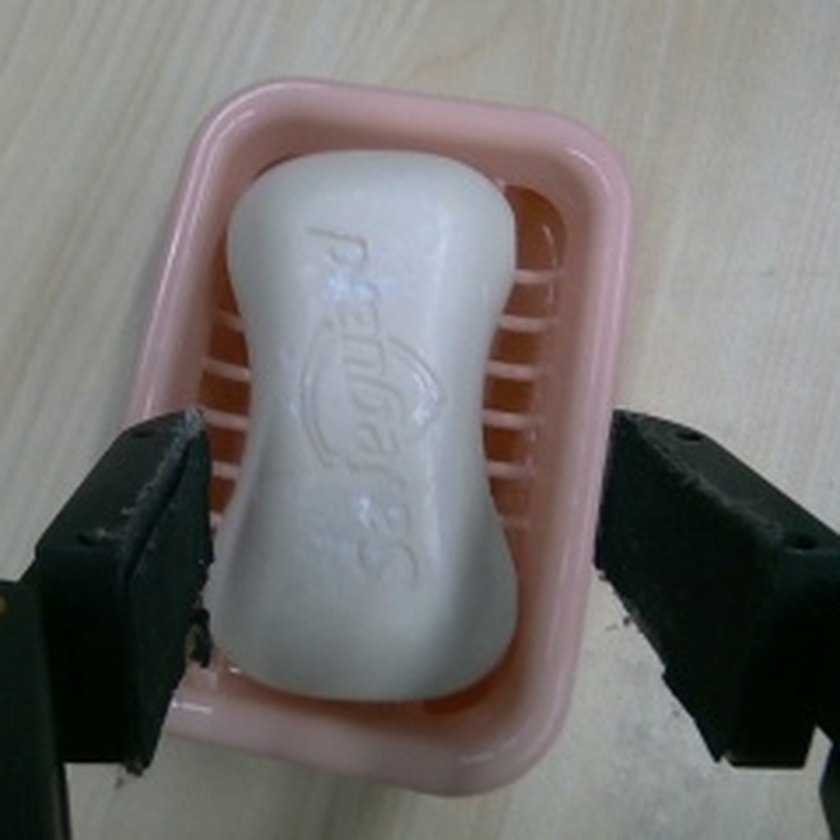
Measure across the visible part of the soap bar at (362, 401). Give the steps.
Physical size: about 9.0 cm
Opposite edges: (362, 152), (362, 701)
Apparent size = 701 - 152 = 549 px
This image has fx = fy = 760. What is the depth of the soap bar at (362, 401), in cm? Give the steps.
Depth = focal length * physical size / apparent size = 760 * 9.0 / 549 = 12.5 cm
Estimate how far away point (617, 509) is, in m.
0.097
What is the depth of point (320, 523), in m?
0.115
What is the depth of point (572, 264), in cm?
14.2
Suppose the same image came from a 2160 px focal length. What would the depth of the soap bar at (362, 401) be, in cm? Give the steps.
Depth = focal length * physical size / apparent size = 2160 * 9.0 / 549 = 35.4 cm
